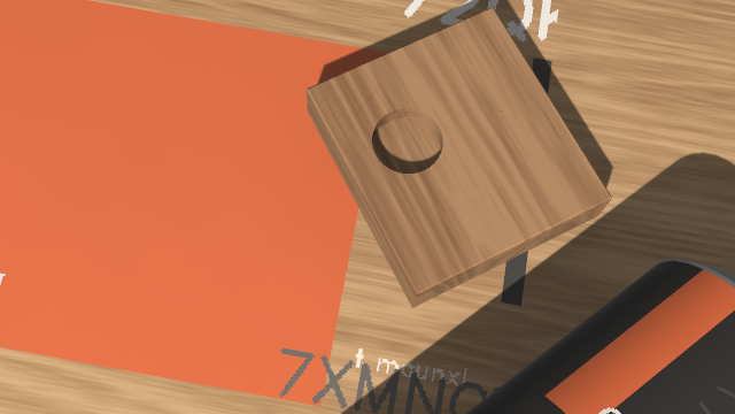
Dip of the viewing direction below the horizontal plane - 70°
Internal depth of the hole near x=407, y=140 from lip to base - 0.006 metres
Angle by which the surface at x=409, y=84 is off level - 0°
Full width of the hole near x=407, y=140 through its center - 0.018 metres
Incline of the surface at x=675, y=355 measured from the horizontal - 22°
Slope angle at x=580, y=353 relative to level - 54°
